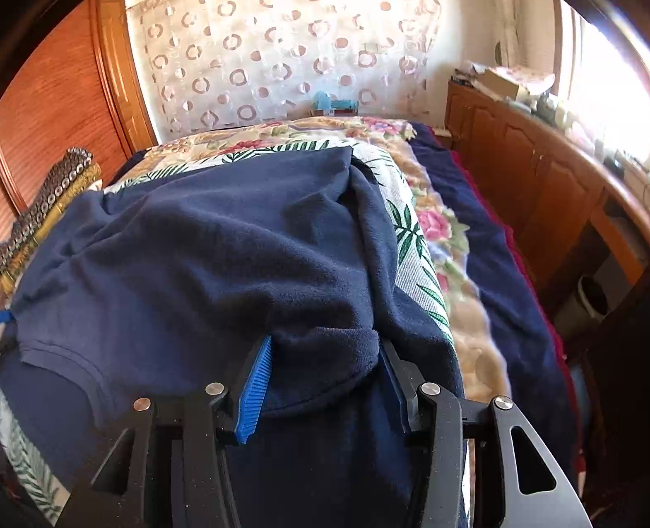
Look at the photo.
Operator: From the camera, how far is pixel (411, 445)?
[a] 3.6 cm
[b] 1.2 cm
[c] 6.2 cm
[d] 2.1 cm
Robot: [c] 6.2 cm
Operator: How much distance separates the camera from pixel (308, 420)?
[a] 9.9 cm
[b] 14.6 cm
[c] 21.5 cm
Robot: [a] 9.9 cm
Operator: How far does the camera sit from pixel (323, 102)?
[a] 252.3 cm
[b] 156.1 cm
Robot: [b] 156.1 cm
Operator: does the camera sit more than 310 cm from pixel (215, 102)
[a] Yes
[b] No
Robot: [b] No
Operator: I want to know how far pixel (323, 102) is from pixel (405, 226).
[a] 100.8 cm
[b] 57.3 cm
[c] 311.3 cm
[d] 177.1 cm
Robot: [d] 177.1 cm
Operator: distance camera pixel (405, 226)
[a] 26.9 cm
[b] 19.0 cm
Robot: [b] 19.0 cm
